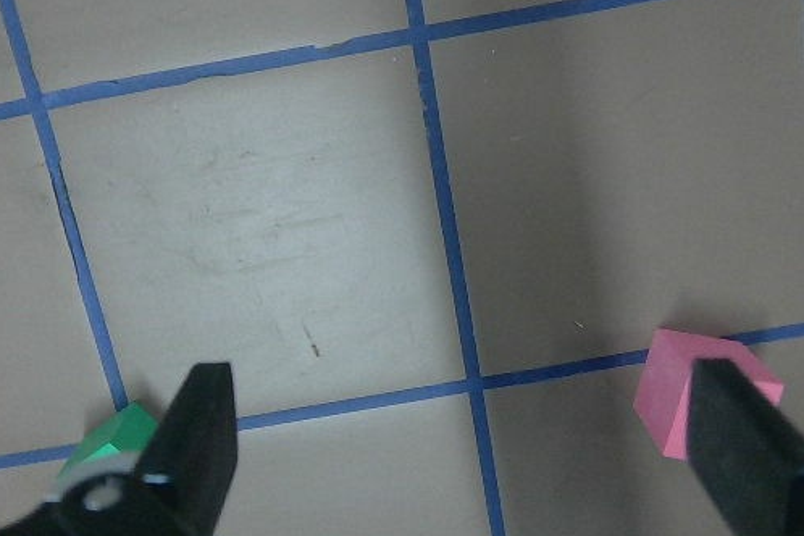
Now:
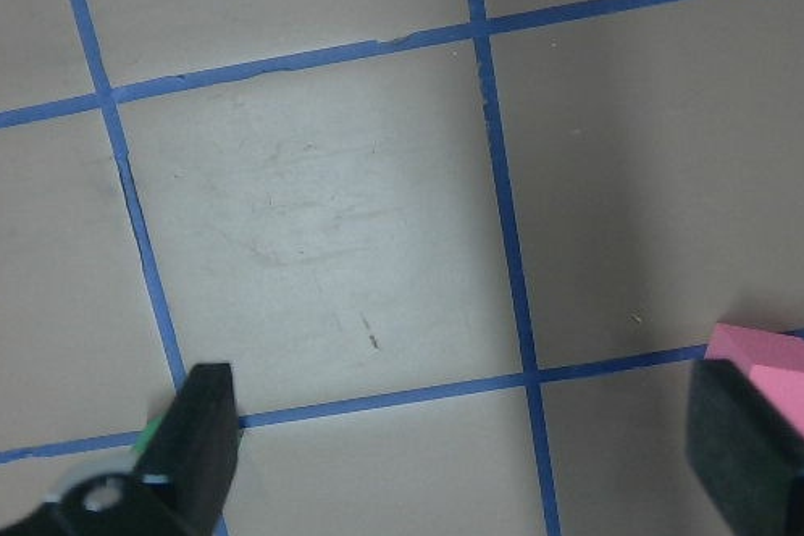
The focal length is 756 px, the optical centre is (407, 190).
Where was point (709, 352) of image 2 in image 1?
[649, 357]
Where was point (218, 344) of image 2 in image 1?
[156, 355]
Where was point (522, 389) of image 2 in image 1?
[465, 396]
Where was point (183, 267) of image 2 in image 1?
[119, 276]
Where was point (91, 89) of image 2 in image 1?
[21, 94]
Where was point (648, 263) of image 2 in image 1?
[589, 270]
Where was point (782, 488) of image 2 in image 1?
on the gripper
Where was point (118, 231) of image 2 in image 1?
[51, 240]
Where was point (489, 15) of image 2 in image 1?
[428, 21]
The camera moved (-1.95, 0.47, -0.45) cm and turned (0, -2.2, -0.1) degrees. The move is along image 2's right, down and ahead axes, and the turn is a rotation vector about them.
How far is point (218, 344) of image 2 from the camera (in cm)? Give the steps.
Same point in image 1: (156, 355)
Lens distortion: small
Without the rotation = (156, 355) rotated by (0, 2.2, 0.1) degrees = (188, 353)
Parallax in x = 188 - 218 = -30 px
Pixels from centre = 188 - 407 = -219 px
Depth = (focal length * move right - pixels from centre * move ahead) / parallax = (756 * (-1.95) - (-219) * (-0.45)) / (-30) = (-1474.2 - 98.55) / (-30) = -1572.75 / (-30) = 52.4 cm
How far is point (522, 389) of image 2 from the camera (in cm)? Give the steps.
Same point in image 1: (465, 396)
Lens distortion: small
Without the rotation = (465, 396) rotated by (0, 2.2, 0.1) degrees = (494, 397)
Parallax in x = 494 - 522 = -28 px
Pixels from centre = 494 - 407 = 87 px
Depth = (focal length * move right - pixels from centre * move ahead) / parallax = (756 * (-1.95) - 87 * (-0.45)) / (-28) = (-1474.2 - (-39.15)) / (-28) = -1435.05 / (-28) = 51.3 cm
